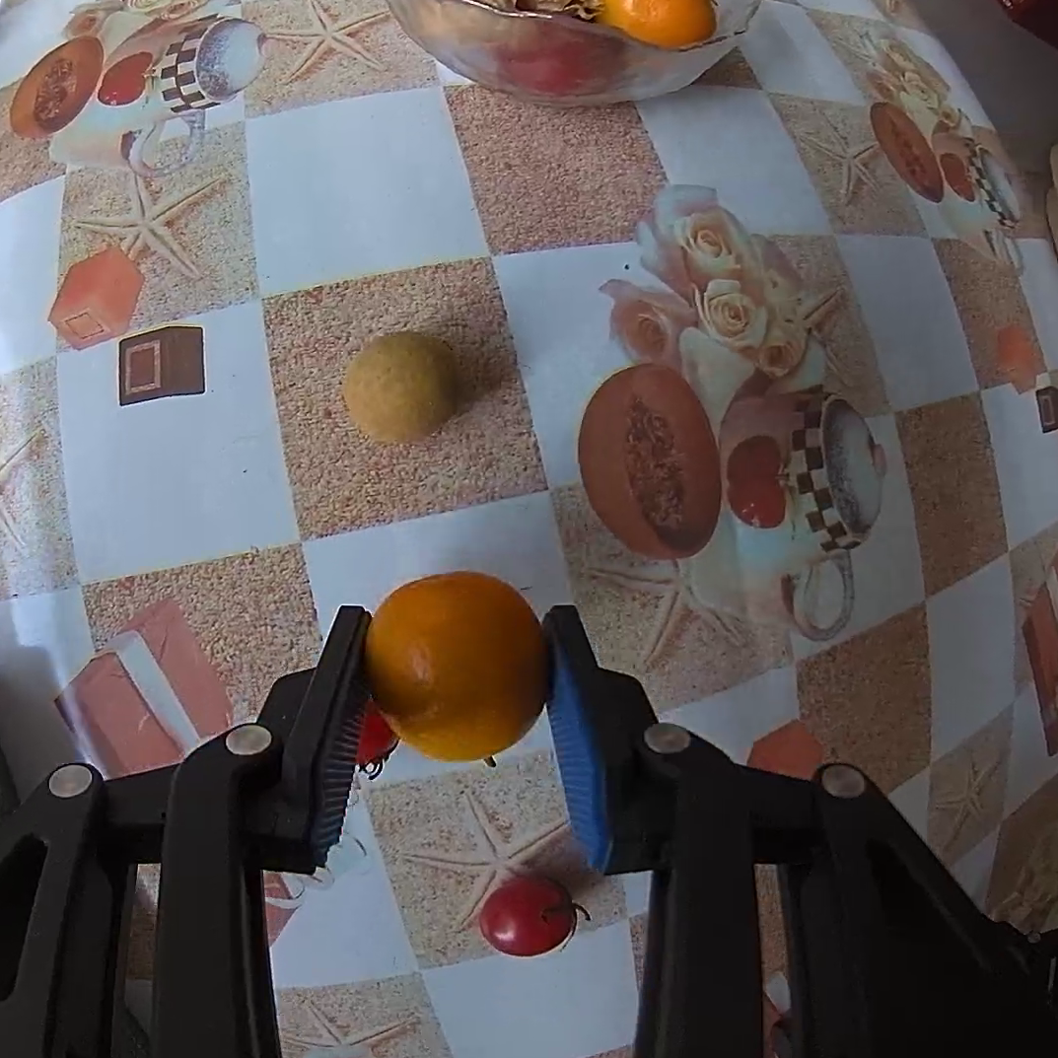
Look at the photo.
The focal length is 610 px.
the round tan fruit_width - 2.6 cm
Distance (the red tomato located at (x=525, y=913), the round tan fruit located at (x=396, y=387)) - 12.7 cm
